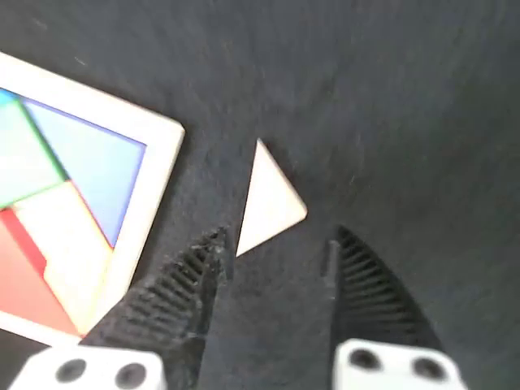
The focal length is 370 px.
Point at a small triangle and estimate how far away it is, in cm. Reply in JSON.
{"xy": [270, 199], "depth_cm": 15.7}
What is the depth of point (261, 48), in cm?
13.8
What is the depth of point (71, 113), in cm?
14.3
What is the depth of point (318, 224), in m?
0.162
